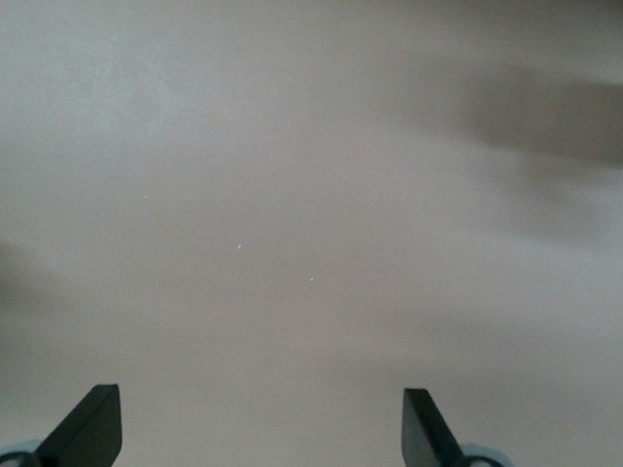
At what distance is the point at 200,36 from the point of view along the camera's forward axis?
564 millimetres

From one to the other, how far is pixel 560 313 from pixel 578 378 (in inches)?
3.45

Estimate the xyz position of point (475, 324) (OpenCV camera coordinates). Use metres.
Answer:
(0.204, 0.113, 0.605)

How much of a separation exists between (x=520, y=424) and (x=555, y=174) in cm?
31.7

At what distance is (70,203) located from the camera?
587 mm

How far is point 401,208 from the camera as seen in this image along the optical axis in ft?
1.929

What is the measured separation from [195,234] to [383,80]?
0.294m

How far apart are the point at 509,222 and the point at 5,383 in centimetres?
67.2

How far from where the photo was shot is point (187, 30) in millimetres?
563

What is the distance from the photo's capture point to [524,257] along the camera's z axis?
1.952 feet

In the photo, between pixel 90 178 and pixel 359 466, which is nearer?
pixel 90 178

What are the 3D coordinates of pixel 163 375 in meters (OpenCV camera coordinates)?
(-0.190, 0.182, 0.612)

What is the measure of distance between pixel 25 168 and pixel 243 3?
335 millimetres

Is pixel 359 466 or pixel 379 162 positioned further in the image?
pixel 359 466

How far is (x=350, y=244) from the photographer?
593mm

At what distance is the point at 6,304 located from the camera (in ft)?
1.973

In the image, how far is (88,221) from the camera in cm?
58.9

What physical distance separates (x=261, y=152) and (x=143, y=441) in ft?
1.329

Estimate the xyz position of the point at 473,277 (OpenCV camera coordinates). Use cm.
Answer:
(19.9, 5.4, 59.8)

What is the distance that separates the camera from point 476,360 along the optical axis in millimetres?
610
